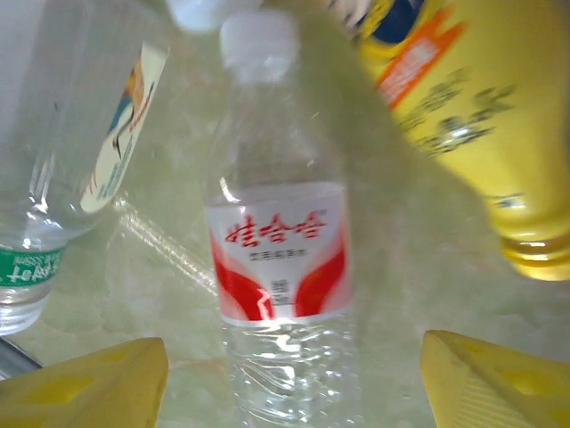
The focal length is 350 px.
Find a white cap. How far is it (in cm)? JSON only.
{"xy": [262, 36], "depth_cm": 13.9}
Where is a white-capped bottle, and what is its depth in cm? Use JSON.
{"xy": [276, 191], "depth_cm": 12.8}
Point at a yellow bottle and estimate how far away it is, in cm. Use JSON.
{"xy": [472, 75], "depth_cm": 11.5}
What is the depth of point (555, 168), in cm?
13.6
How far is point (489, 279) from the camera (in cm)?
19.8
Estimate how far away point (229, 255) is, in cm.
13.2
